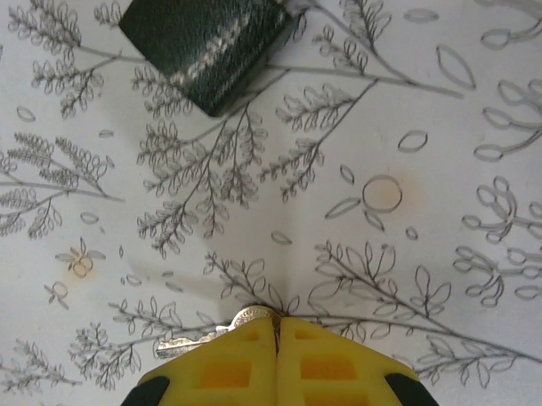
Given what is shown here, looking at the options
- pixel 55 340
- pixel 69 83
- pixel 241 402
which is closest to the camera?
pixel 241 402

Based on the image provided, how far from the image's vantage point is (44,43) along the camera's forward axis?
9.9 centimetres

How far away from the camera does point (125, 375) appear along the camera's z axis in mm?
117

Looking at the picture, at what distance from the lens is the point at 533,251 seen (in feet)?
0.25

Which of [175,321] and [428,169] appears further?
[175,321]

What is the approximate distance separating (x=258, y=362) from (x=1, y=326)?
11.7 cm

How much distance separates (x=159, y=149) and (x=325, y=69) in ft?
0.16

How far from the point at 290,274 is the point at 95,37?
84 millimetres

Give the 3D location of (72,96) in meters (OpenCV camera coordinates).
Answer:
(-0.058, -0.031, 0.100)

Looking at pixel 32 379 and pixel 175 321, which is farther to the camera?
pixel 32 379

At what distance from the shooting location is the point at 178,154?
95 millimetres

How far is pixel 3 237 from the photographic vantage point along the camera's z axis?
119mm

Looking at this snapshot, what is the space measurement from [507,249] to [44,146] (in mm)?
130

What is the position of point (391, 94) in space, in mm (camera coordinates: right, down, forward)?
(27, -24, 78)

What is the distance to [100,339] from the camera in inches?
4.60

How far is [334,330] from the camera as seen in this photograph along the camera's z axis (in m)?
0.09

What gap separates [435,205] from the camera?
8.0cm
